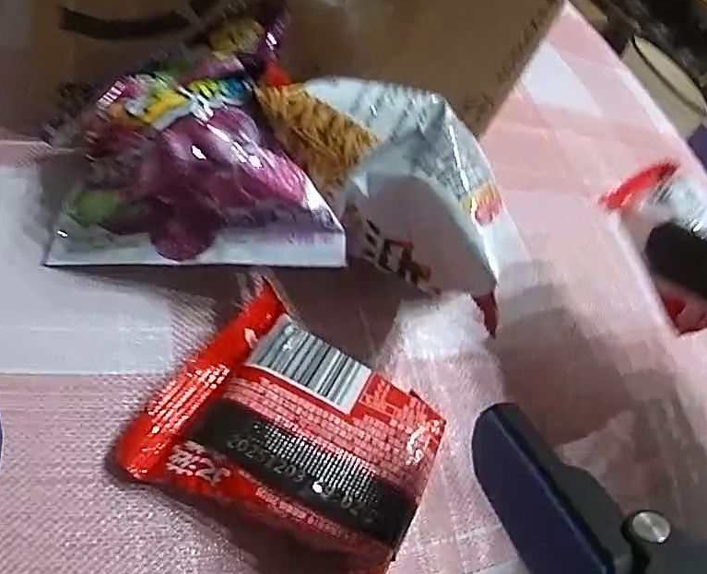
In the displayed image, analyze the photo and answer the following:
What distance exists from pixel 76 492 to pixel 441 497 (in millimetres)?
125

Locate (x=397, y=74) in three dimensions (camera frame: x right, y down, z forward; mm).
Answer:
(23, -96, 248)

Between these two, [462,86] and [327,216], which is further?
[462,86]

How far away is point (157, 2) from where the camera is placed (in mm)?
175

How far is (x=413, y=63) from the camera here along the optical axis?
24.5 centimetres

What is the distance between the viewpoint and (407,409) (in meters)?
0.181

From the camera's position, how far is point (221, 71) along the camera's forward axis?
0.598 feet

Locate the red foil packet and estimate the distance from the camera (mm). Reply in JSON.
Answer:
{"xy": [285, 446], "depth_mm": 157}

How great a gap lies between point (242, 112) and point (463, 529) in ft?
0.544

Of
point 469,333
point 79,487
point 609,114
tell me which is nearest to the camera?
point 79,487

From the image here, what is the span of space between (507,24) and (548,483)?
8.62 inches

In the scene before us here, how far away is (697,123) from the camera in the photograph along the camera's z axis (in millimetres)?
1328

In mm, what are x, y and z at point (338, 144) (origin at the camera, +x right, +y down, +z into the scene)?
(-4, -47, 184)

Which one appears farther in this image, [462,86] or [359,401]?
[462,86]

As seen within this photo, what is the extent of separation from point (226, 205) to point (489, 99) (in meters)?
0.172

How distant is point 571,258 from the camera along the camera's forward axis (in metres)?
0.307

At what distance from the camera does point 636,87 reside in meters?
0.525

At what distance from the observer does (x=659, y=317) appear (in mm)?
315
